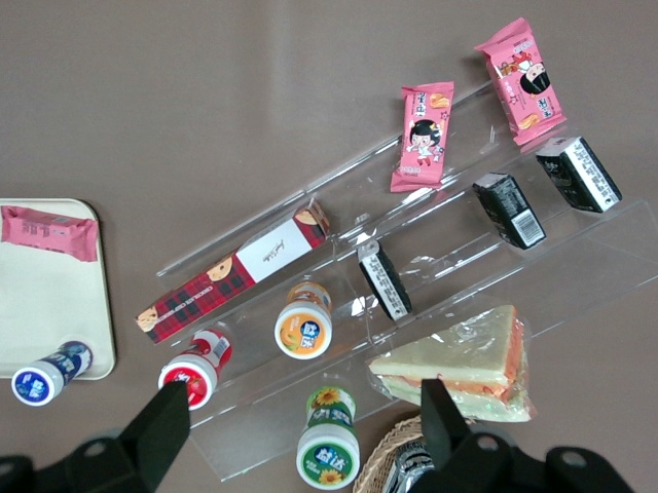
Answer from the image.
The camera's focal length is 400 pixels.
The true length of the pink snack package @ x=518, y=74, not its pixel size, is 5 inches.
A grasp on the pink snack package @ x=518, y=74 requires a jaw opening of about 2 inches.
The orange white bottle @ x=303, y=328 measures 2 inches across.
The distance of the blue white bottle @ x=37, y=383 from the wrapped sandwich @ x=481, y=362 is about 21 inches.
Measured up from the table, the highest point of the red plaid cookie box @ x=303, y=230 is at 5 inches.
